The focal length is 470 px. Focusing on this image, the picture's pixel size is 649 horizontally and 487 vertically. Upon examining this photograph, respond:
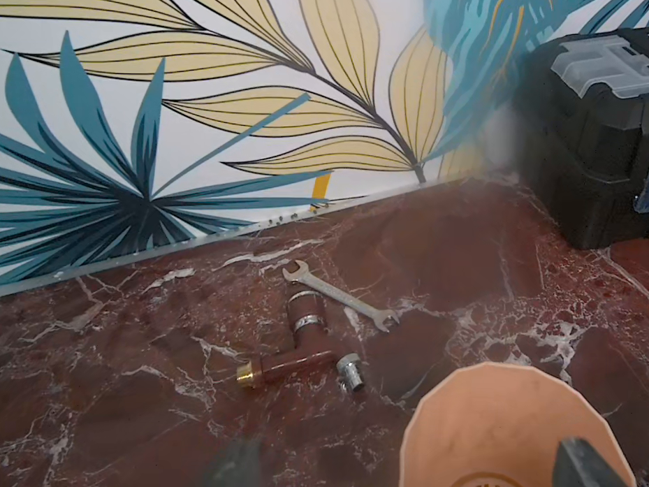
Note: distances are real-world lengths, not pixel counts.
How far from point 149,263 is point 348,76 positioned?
1.031 ft

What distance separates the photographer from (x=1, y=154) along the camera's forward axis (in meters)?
0.533

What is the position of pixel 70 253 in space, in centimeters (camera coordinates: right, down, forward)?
(-29.6, 0.7, 62.7)

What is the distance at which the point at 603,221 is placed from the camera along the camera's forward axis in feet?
1.601

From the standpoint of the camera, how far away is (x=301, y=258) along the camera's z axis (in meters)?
0.579

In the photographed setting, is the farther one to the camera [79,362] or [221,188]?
[221,188]

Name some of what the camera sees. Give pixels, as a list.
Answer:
- pot (502, 406)

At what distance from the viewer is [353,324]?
507 millimetres

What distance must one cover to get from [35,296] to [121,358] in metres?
0.148

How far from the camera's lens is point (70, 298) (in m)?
0.583

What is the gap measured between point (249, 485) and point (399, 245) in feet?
1.605

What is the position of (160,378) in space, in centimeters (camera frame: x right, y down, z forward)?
(-15.1, 11.8, 50.0)

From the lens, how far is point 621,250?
20.48 inches

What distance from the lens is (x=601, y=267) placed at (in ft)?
1.668

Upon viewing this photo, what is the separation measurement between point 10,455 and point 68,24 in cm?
35.8

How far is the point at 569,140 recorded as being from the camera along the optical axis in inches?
18.77

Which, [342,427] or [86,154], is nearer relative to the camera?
[342,427]

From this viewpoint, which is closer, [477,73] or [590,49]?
[590,49]
